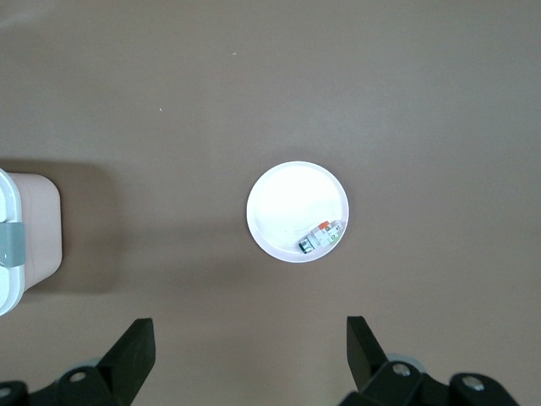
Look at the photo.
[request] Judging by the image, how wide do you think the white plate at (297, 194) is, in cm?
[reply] about 18.5 centimeters
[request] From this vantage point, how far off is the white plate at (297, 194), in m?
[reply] about 0.602 meters
